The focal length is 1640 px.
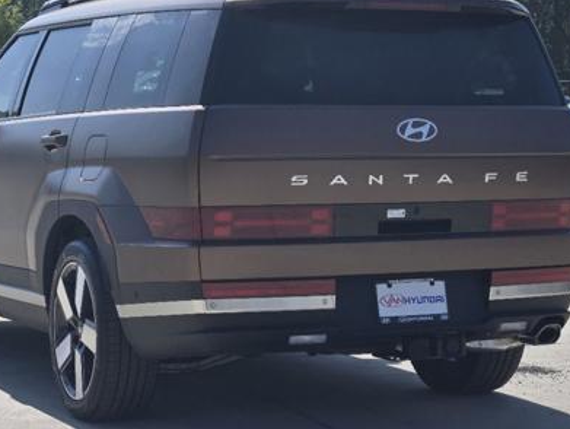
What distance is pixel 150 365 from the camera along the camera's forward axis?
291 inches

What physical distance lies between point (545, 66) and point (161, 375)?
280 cm

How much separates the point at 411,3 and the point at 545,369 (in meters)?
2.84

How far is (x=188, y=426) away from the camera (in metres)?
7.63

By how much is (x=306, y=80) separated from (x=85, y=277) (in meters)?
1.38

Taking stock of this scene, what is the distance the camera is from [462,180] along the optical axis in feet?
23.7

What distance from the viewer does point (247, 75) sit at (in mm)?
6977

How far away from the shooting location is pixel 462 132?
7.23m

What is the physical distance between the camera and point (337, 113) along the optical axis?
7000 mm

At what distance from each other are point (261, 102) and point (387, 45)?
28.2 inches

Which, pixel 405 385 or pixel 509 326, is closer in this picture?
pixel 509 326

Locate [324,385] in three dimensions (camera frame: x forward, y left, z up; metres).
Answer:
(8.73, -0.21, -0.91)

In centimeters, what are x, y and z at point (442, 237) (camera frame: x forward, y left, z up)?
(719, -69, -10)

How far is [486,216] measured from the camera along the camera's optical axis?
731 centimetres

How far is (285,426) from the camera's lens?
25.1ft

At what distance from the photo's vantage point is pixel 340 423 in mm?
7727

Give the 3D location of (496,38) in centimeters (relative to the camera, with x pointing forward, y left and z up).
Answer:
(756, -97, 81)

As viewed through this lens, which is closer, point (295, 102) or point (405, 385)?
point (295, 102)

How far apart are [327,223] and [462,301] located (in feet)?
2.54

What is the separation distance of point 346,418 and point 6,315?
2.08 m
